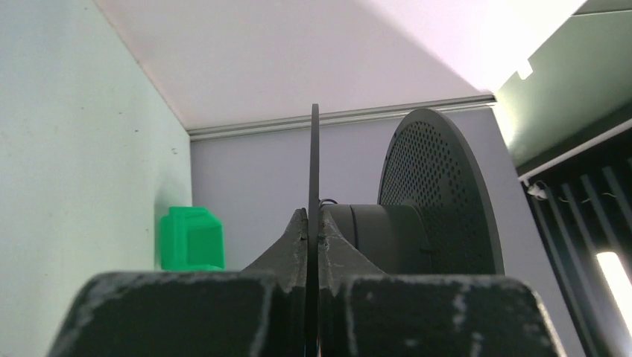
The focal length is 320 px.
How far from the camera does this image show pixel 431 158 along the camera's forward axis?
6.42 inches

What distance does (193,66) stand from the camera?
675mm

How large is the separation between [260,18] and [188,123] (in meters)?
0.411

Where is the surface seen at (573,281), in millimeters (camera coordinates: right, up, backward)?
(1719, -694, -2138)

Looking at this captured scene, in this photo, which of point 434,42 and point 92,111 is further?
point 434,42

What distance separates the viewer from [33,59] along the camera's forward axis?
0.333m

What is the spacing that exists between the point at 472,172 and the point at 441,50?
741 mm

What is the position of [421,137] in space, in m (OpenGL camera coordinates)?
(0.057, 0.023, -0.176)

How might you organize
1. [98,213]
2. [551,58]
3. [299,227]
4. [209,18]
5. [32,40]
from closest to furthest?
[299,227] < [32,40] < [98,213] < [209,18] < [551,58]

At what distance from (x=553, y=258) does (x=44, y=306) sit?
109.09 inches

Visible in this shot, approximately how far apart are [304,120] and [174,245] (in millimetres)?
531

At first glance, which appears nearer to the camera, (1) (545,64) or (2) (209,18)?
(2) (209,18)

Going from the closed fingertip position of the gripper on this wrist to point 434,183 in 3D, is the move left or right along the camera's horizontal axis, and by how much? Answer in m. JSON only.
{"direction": "right", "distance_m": 0.059}

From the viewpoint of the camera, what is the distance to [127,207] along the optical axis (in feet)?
1.582

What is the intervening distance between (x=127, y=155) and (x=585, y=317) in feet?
9.001

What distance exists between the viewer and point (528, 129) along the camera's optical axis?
6.323 ft

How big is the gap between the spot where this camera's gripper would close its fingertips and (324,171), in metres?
0.783

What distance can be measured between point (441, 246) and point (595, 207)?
239.8 centimetres

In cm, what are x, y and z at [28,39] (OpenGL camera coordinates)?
(-30.0, 14.4, -32.9)

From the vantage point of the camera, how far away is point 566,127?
185.8 cm

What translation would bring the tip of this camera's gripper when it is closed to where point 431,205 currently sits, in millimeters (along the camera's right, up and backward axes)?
(58, 6, -10)

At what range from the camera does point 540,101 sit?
1674 millimetres

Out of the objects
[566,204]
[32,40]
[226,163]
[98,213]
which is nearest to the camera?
[32,40]

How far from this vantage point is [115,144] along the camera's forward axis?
1.544ft

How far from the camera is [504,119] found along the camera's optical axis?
186.4 cm

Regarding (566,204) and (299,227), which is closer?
(299,227)

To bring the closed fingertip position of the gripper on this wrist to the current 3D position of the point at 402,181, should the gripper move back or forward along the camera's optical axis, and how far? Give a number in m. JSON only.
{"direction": "forward", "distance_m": 0.054}
